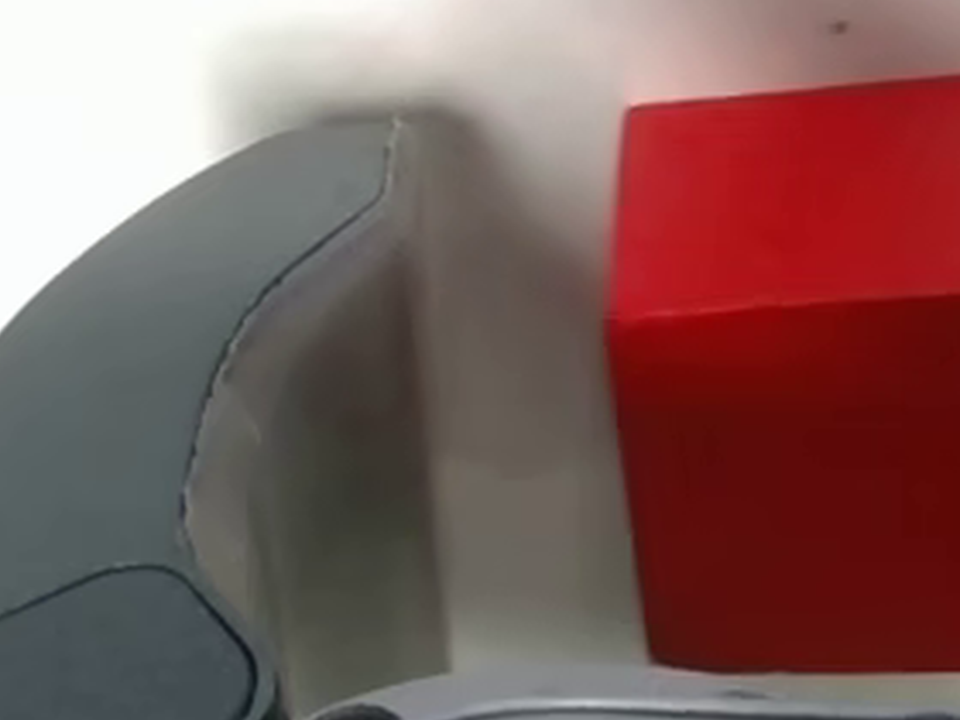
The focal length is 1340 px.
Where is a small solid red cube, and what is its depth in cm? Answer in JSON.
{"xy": [876, 382], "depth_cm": 10.5}
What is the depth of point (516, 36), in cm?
13.6
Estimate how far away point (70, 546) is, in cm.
7.8
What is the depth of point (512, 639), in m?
0.18
